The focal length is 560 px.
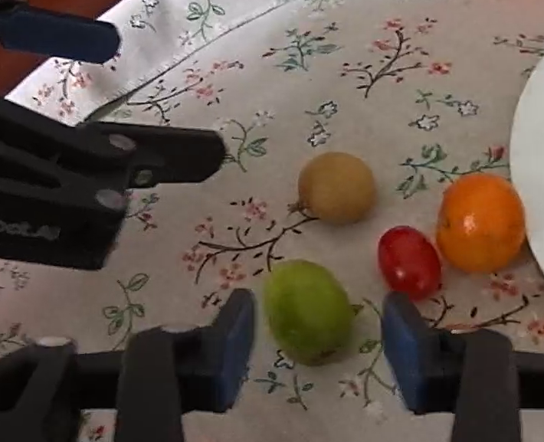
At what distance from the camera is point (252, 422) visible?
0.183 meters

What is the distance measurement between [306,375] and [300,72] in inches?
6.04

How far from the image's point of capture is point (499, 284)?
0.179m

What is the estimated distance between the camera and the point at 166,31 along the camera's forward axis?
1.057 feet

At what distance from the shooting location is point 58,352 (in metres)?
0.086

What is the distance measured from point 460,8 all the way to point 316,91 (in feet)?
0.300

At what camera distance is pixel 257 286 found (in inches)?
8.41

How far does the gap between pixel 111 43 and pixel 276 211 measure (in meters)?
0.099

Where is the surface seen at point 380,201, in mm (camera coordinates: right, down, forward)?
(41, -7, 214)

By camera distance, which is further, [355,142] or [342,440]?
[355,142]

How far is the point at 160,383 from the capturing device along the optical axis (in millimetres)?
79

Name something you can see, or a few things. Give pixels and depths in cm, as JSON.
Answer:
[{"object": "floral cloth", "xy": [263, 53], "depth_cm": 29.7}, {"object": "brownish round fruit", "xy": [337, 187], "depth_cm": 20.2}, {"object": "red cherry tomato", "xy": [408, 261], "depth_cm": 18.1}, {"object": "orange", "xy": [479, 223], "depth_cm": 16.7}, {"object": "small green fruit", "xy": [309, 311], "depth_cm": 14.4}]

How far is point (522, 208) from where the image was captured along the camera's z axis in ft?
0.547

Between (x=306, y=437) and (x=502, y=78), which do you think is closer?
(x=306, y=437)

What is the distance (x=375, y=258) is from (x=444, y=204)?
0.115 feet

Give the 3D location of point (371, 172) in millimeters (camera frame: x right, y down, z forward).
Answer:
(37, -18, 207)

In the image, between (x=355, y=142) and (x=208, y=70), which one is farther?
(x=208, y=70)

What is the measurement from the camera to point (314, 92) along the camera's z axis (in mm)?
262
